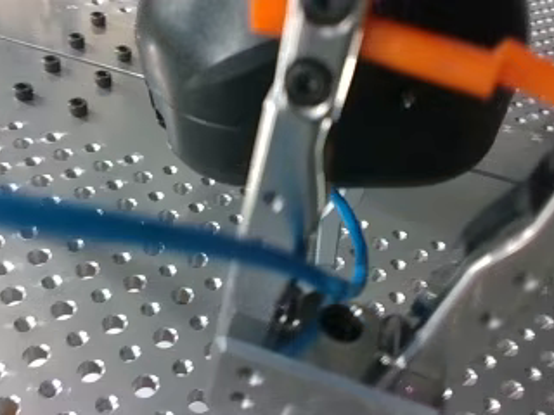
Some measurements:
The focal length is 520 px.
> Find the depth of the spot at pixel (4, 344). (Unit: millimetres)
about 185mm
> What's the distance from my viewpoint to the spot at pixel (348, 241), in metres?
about 0.253m
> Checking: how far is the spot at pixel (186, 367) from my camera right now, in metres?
about 0.191m
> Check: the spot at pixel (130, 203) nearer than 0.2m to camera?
no
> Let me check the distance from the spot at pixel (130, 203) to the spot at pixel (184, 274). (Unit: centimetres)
about 4.8cm
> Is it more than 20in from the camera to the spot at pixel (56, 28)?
no
